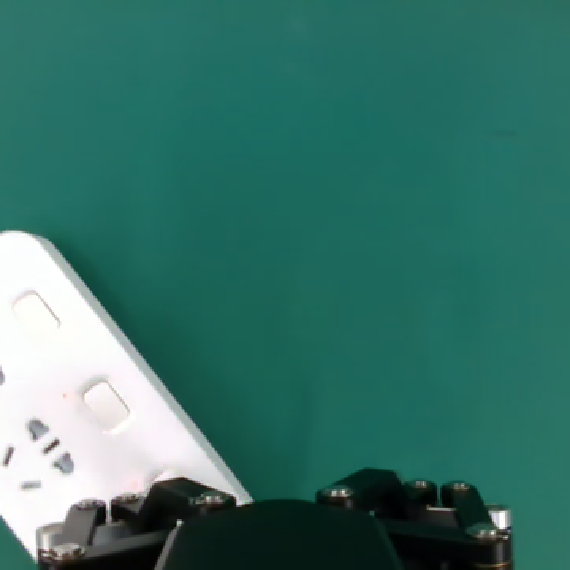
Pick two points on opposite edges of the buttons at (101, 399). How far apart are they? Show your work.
True span ≈ 1.8 cm
Endpoints: (91, 386), (119, 423)
Span in the image = √((119 - 91)² + (423 - 386)²) = 46 px
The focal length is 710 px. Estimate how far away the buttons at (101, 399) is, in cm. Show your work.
Depth = focal length × true span / span in the image = 710 × 1.8 / 46 = 27.8 cm
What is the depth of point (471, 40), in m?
0.31
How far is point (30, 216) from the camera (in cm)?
29.7
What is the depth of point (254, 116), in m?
0.30
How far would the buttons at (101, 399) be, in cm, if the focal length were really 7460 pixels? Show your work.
Depth = focal length × true span / span in the image = 7460 × 1.8 / 46 = 291.9 cm
